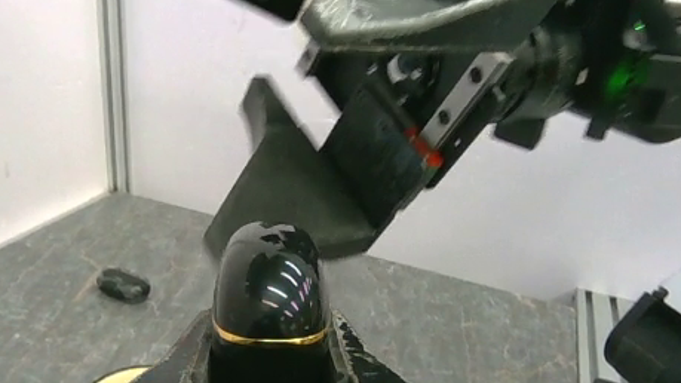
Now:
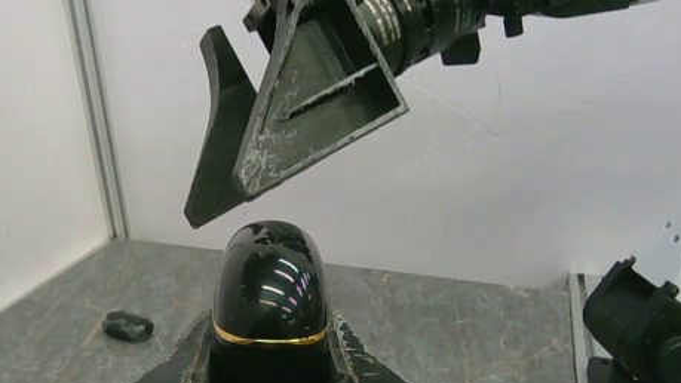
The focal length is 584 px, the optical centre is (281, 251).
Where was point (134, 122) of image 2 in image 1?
[151, 73]
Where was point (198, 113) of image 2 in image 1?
[219, 72]
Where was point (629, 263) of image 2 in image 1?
[660, 295]
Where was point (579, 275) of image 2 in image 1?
[587, 292]
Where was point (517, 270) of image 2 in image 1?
[524, 279]
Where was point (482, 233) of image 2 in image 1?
[496, 237]
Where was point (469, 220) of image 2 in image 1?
[485, 221]
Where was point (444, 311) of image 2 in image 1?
[449, 311]
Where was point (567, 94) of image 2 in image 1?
hidden
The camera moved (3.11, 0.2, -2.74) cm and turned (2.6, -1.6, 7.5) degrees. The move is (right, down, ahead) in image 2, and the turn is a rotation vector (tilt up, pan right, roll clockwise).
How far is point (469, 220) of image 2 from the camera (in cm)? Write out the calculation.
Same point in image 1: (485, 221)
Lens distortion: small
Without the rotation = (485, 221) rotated by (-2.6, 1.6, -7.5) degrees = (499, 220)
Disparity in x = 499 - 469 = 30 px
Pixels from centre = 499 - 281 = 218 px
Depth = (focal length * move right - pixels from centre * move ahead) / disparity = (584 * 3.11 - 218 * (-2.74)) / 30 = (1816.24 - (-597.32)) / 30 = 2413.56 / 30 = 80.5 cm
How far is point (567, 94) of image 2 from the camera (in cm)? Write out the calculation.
Same point in image 1: hidden, so can't triangulate
Depth: about 69.3 cm
